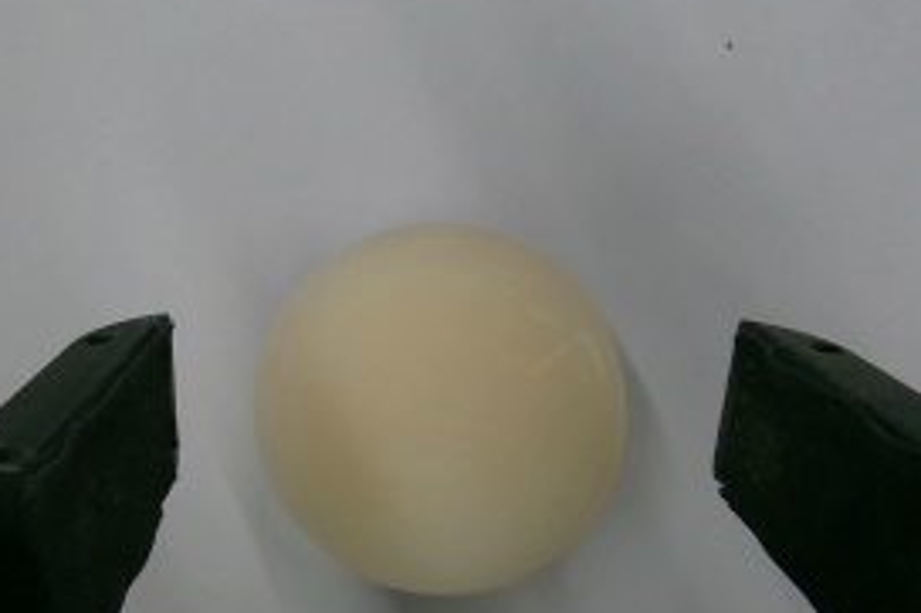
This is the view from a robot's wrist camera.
The width of the pale round soap near x=441, y=384 is 0.06 m.
The camera is separated from the pale round soap near x=441, y=384 by 0.12 m.
